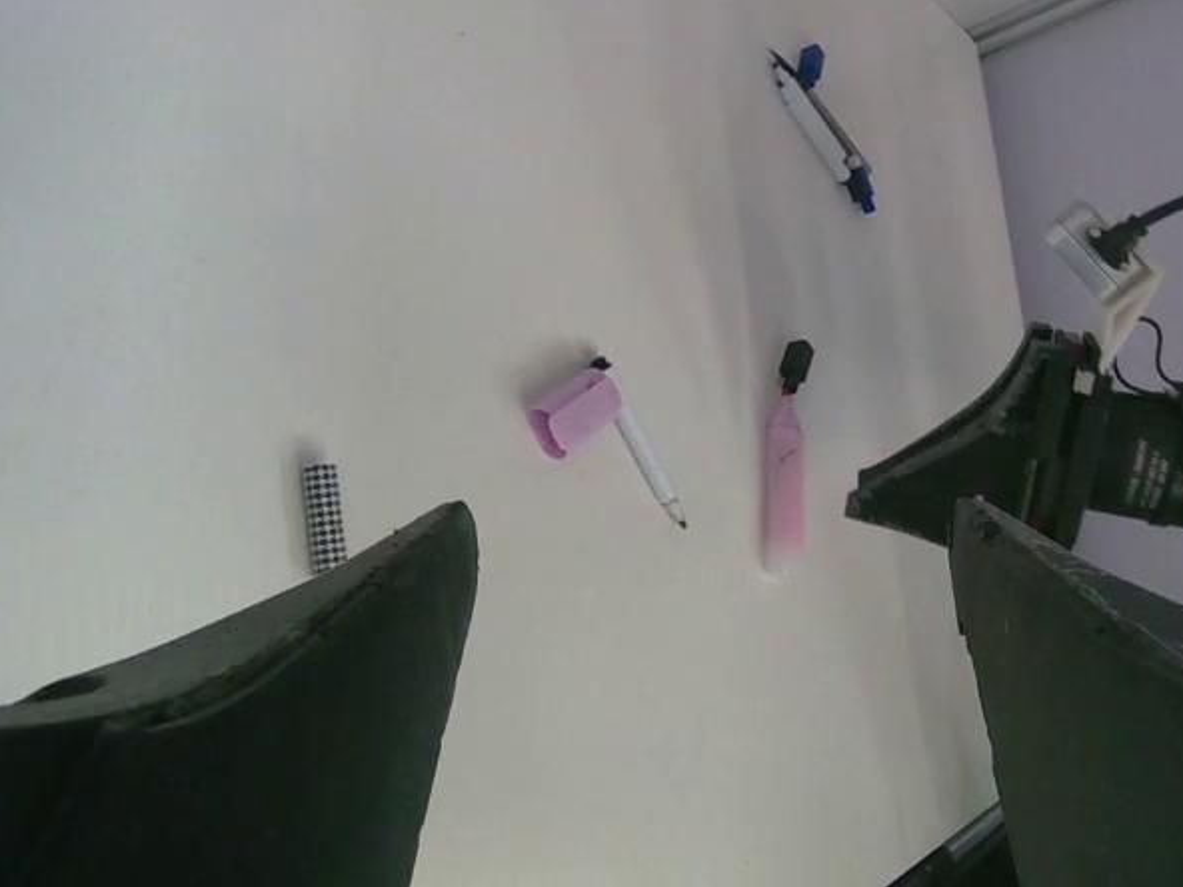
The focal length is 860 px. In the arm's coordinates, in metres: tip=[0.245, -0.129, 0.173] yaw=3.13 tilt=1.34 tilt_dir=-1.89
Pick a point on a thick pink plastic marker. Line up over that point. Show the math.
Thick pink plastic marker: at (784, 438)
Spot straight below the gripper: (270, 586)
Offset right in the image ≈ 0.254 m
Offset up in the image ≈ 0.098 m
Image right, in the arm's axes = (cos(yaw), sin(yaw)) = (cos(3.13), sin(3.13)) = (-1.000, 0.012)
Image up, in the arm's axes = (-sin(yaw), cos(yaw)) = (-0.012, -1.000)
Move = offset right × image right + offset up × image up = 0.254 × (-1.000, 0.012) + 0.098 × (-0.012, -1.000) = (-0.255, -0.095) m
Target = tip + move = (0.245, -0.129) + (-0.255, -0.095) = (-0.010, -0.224) m
Length of the move = √((-0.255)² + (-0.095)²) = 0.272 m
Already lined up (within 0.02 m)? 0.272 ≥ 0.02, so no
